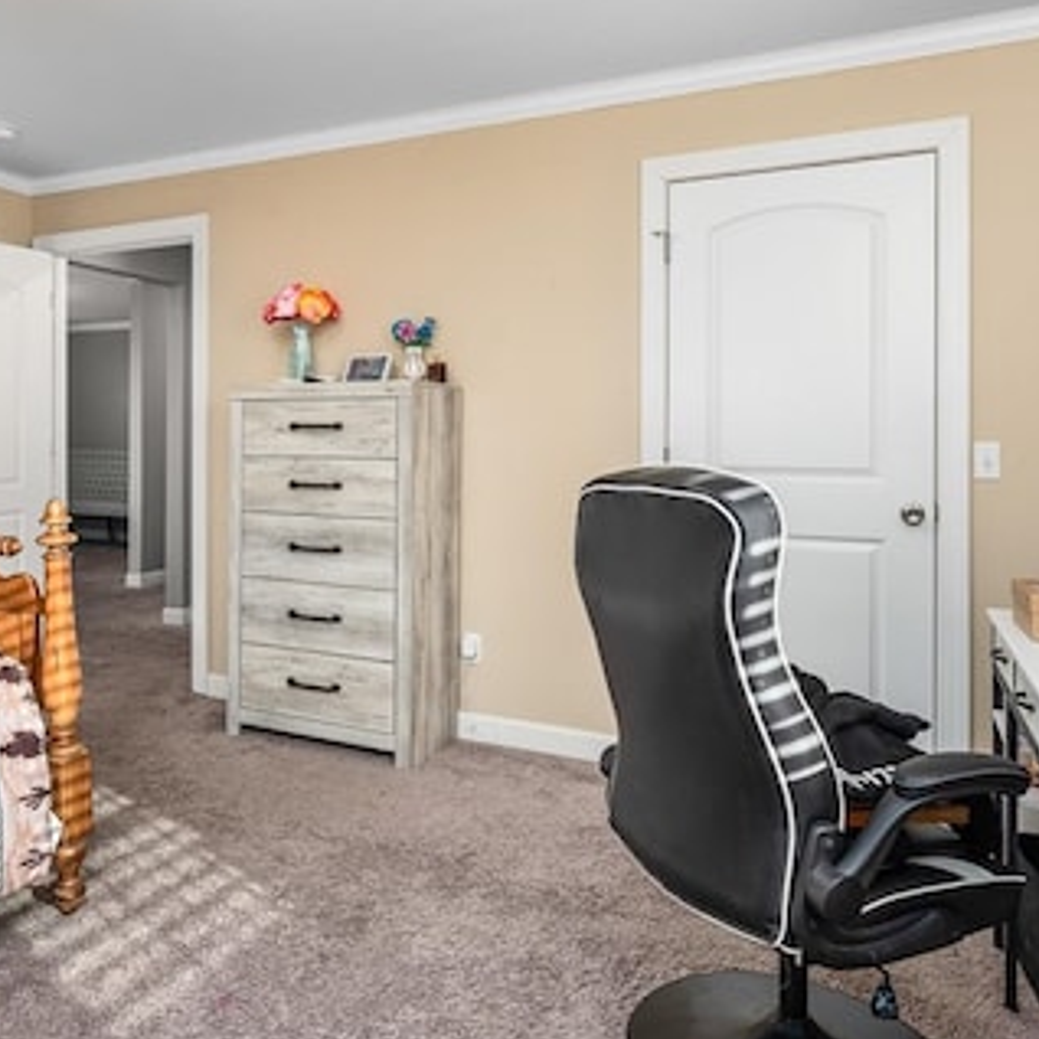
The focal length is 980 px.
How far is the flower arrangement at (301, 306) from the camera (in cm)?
386.3
